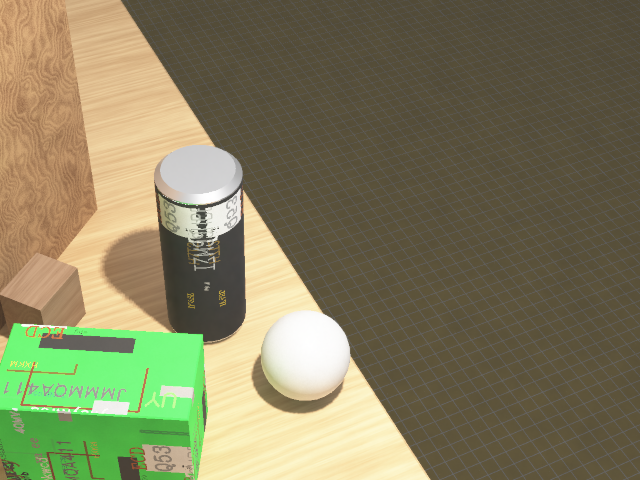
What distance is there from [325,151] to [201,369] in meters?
1.681

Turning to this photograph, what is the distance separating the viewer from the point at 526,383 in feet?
6.057

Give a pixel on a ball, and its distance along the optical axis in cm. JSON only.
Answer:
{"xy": [305, 355], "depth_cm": 63.8}

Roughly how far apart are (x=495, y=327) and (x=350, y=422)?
1.307 m

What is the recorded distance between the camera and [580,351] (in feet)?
6.240

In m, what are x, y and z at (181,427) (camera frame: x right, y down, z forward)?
(-0.076, 0.102, 0.576)

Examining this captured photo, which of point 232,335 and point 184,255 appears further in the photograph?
point 232,335

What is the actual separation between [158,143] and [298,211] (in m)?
1.289

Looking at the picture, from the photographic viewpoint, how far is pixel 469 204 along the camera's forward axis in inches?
85.47

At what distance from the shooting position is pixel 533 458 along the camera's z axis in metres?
1.736

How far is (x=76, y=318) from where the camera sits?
2.332 ft

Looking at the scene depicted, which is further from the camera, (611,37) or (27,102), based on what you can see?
(611,37)

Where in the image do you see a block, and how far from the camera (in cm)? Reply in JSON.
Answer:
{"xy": [44, 294], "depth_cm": 67.2}

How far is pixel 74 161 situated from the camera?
0.740 m

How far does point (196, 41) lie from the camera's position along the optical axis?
8.377 feet

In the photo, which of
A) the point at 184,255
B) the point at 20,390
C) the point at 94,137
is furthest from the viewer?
the point at 94,137

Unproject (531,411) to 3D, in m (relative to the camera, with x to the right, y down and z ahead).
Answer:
(0.362, 0.294, 1.804)

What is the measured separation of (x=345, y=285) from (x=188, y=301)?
4.364ft

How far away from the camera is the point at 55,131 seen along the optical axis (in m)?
0.703
